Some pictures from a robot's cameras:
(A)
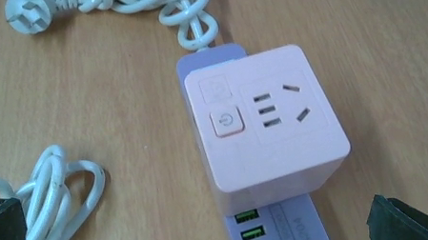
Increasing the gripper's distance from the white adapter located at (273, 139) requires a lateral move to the left.
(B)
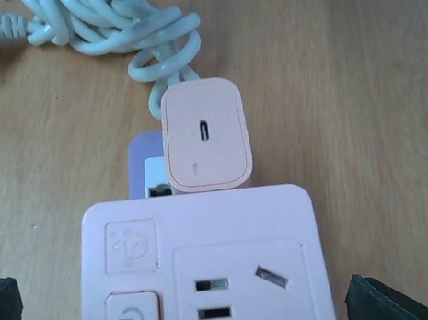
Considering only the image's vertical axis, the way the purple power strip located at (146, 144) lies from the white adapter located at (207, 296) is up.
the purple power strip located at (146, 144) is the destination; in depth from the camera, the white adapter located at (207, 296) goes farther
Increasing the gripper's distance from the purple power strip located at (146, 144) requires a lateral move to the right.
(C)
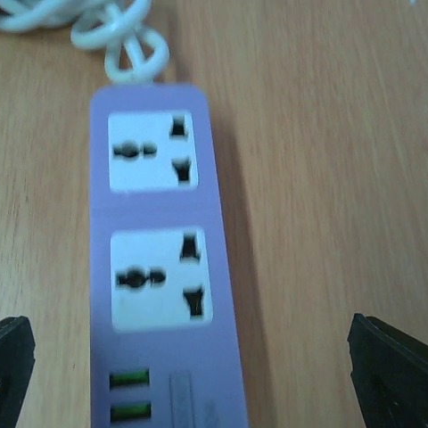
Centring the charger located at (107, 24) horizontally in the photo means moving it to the right.
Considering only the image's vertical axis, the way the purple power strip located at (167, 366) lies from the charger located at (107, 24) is down.
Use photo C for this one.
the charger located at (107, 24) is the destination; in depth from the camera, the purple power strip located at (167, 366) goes farther
